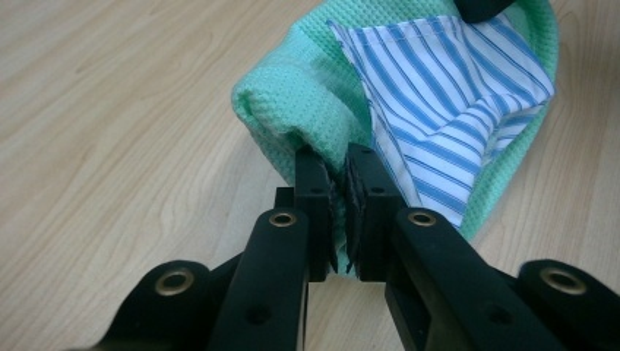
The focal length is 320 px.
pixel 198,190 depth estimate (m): 0.184
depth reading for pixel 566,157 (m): 0.185
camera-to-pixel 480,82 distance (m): 0.143
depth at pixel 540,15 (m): 0.167
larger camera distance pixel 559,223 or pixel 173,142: pixel 173,142
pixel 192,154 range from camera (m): 0.196
